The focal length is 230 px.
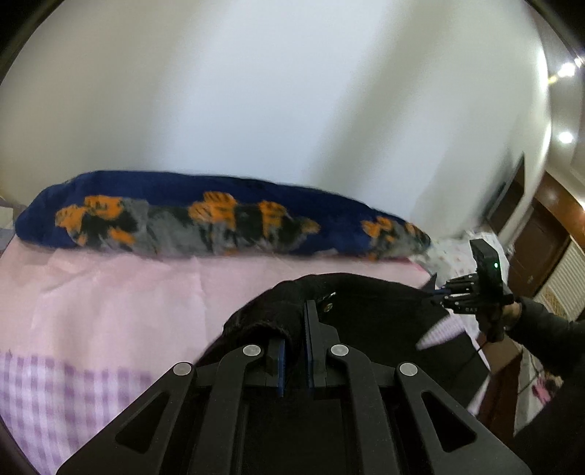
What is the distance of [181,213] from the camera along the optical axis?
0.280 metres

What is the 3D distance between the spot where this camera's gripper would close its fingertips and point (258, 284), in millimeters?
225

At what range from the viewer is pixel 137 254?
25.9 centimetres

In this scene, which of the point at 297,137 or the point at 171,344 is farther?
the point at 297,137

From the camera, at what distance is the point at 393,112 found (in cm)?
46.0

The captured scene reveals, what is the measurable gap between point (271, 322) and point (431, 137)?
0.747 metres

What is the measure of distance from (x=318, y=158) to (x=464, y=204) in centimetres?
99.7

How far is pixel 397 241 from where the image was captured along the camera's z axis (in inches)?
23.16

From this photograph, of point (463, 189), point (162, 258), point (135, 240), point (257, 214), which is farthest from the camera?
point (463, 189)

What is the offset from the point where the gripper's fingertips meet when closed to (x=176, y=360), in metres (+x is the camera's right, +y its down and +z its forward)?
(-0.123, 0.087, 0.062)

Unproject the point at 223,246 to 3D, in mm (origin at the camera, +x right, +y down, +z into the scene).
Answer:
(-107, 0, 334)

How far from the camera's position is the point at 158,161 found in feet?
1.110

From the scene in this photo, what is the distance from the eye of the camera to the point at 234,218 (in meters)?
0.324

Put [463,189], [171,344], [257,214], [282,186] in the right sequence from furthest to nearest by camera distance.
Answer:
[463,189] > [282,186] > [257,214] > [171,344]

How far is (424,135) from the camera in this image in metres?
0.543

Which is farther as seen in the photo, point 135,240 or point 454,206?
point 454,206

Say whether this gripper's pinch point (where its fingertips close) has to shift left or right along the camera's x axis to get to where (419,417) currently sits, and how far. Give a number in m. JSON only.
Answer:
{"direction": "right", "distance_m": 0.038}

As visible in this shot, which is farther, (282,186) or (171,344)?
(282,186)

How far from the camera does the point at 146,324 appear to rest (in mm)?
203

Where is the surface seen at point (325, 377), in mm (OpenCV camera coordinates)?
(12, 47, 70)

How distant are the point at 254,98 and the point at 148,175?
9.08 inches

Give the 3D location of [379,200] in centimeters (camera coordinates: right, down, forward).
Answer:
(26.9, -14.0, 64.9)

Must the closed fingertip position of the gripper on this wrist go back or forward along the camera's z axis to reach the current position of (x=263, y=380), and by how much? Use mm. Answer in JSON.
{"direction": "back", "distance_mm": 63}

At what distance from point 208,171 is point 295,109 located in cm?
21.2

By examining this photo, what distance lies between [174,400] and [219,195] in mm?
300

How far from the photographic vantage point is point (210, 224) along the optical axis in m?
0.305

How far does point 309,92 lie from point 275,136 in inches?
4.59
